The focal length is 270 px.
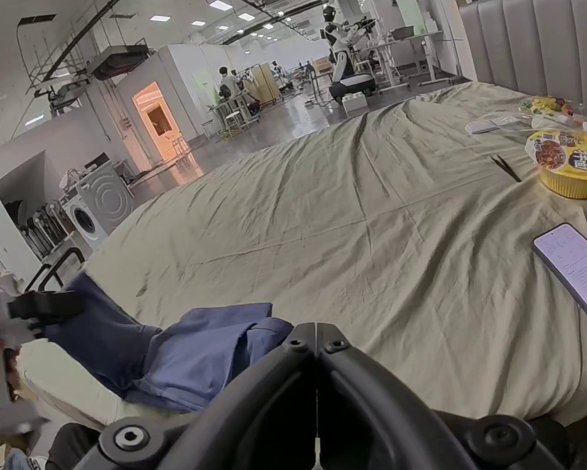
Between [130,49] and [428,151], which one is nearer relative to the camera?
[428,151]

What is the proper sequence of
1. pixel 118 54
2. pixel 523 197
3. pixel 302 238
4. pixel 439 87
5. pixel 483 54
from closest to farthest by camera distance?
pixel 523 197 < pixel 302 238 < pixel 483 54 < pixel 439 87 < pixel 118 54

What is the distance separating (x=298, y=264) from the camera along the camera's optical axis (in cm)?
44.3

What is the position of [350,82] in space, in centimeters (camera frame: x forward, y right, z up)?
(344.4, 80.7, 222.0)

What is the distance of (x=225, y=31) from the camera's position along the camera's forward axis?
591.2cm

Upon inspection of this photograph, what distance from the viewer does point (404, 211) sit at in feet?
1.42

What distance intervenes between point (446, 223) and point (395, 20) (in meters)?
5.91

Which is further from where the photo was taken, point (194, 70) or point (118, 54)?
point (194, 70)

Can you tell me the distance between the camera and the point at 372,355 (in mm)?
268

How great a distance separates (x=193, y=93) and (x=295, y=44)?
3.04m

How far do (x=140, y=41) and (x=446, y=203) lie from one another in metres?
8.72

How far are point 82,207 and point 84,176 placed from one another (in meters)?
0.33

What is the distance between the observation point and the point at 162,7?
5.07 m

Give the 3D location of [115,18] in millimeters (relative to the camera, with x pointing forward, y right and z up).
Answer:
(4645, -5101, 5708)

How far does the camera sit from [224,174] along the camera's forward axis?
3.633ft

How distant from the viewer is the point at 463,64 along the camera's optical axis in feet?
7.69

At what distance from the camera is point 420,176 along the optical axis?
49.4 centimetres

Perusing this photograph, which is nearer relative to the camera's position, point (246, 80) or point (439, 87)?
point (439, 87)

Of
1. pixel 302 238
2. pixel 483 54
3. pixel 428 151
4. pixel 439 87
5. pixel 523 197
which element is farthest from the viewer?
pixel 439 87

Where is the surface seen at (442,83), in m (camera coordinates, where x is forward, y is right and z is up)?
(2.842, 1.989, 2.022)

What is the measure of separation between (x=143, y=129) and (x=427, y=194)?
8.32 m

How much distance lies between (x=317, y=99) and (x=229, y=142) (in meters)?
2.00

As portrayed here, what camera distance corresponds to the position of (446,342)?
0.24 m
